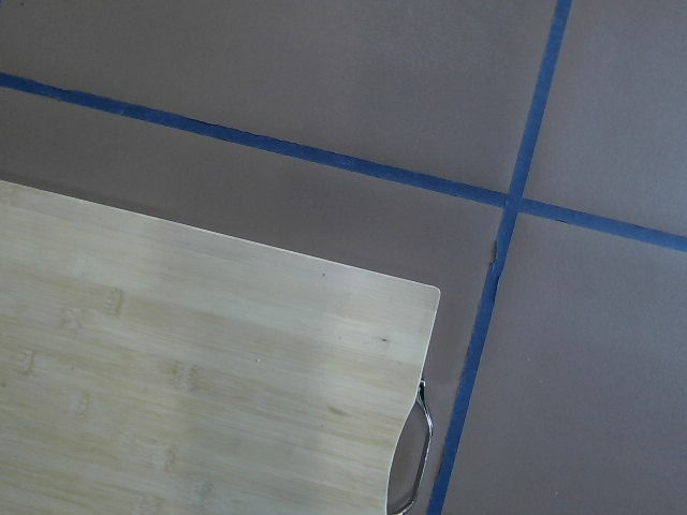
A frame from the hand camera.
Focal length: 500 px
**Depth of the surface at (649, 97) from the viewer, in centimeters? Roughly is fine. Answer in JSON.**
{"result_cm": 35}

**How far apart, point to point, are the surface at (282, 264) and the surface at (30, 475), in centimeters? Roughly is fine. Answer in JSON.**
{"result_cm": 23}

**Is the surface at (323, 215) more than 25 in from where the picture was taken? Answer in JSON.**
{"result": false}

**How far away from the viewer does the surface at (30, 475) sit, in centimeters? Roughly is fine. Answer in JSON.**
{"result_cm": 35}

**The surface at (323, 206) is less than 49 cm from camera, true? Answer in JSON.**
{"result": true}

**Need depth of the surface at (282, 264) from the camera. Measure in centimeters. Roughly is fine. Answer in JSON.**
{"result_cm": 35}

